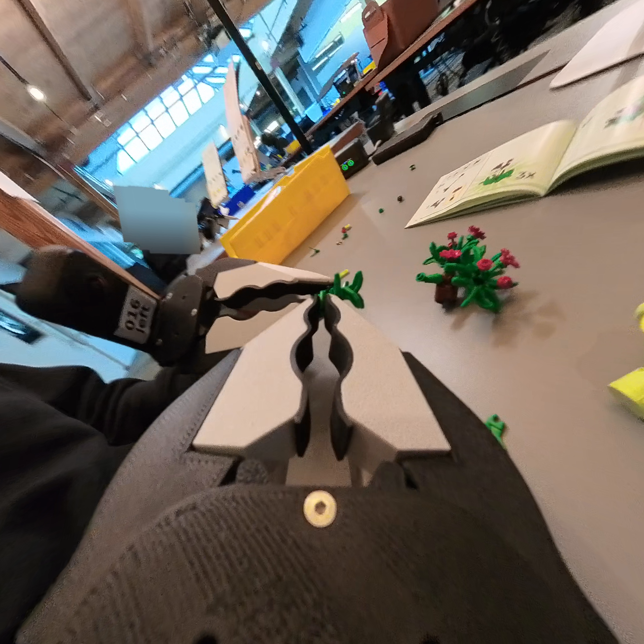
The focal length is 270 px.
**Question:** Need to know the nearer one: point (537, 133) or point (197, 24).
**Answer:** point (537, 133)

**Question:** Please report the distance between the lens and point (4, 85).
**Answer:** 3.30 meters

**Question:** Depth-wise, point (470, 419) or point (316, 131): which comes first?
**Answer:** point (470, 419)

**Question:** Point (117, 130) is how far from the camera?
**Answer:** 4.78 meters

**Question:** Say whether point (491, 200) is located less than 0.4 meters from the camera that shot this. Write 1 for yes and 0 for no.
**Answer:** 1

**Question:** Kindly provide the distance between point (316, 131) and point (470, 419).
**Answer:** 3.44 meters

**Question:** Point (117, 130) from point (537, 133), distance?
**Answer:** 6.74 meters

